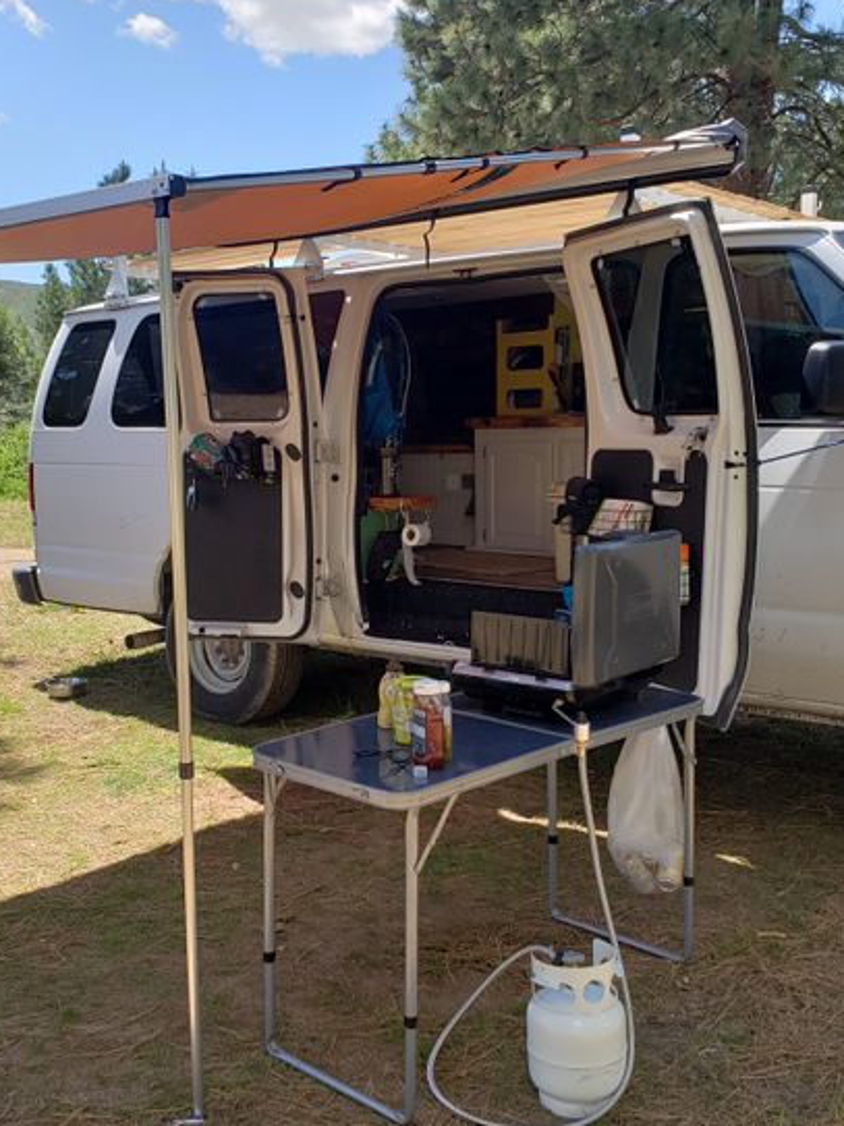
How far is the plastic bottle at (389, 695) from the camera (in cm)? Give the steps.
Endpoints: (394, 661), (381, 729)
Physical span: about 17.6 cm
Span in the image = sqrt((394 - 381)^2 + (729 - 661)^2) = 69 px
Focal length: about 1230 px
Distance = focal length * physical span / span in the image = 1230 * 17.6 / 69 = 313.7 cm
